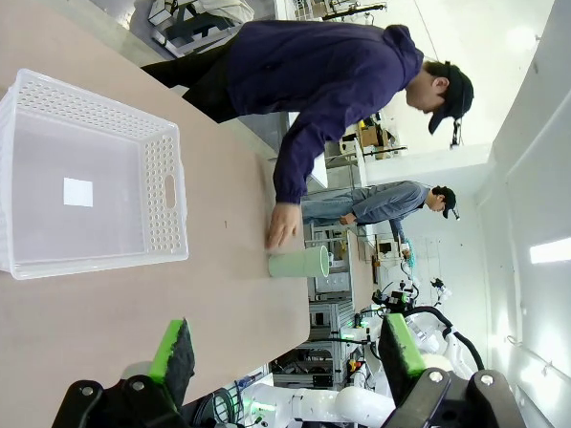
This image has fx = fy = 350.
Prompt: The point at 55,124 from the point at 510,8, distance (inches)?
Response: Best guess: 181.6 in.

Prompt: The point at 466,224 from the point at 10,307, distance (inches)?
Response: Best guess: 188.7 in.

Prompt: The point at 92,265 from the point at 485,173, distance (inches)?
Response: Best guess: 185.5 in.

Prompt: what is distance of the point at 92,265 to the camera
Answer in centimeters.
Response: Roughly 34.7 cm.

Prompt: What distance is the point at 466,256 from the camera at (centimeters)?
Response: Close to 416.2 cm.

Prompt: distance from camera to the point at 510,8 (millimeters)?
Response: Its depth is about 2976 mm.

